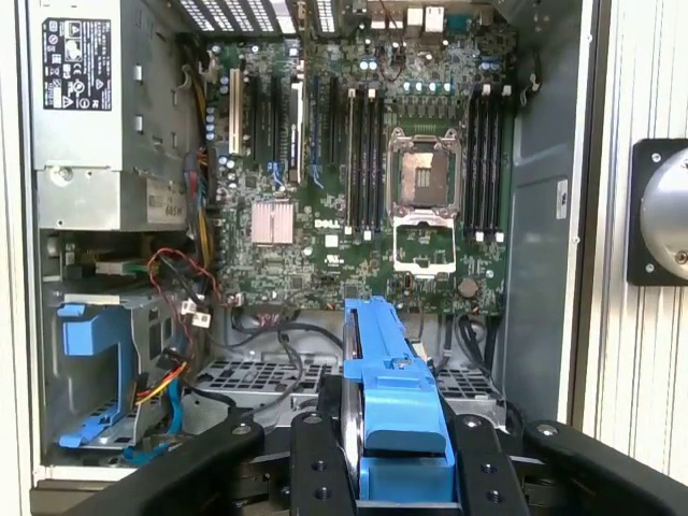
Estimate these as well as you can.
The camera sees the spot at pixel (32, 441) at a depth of 12.7 in.
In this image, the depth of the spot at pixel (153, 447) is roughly 13.0 in.
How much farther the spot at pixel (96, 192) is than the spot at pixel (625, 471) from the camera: 8.7 in.
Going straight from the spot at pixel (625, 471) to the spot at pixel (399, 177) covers 15.0 in.
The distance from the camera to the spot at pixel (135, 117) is 12.9 in.
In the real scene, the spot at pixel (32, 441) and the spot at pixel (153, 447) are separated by 3.5 in, point to point.
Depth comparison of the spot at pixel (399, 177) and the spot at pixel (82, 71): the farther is the spot at pixel (399, 177).
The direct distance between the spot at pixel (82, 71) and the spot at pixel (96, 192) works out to 3.4 in.
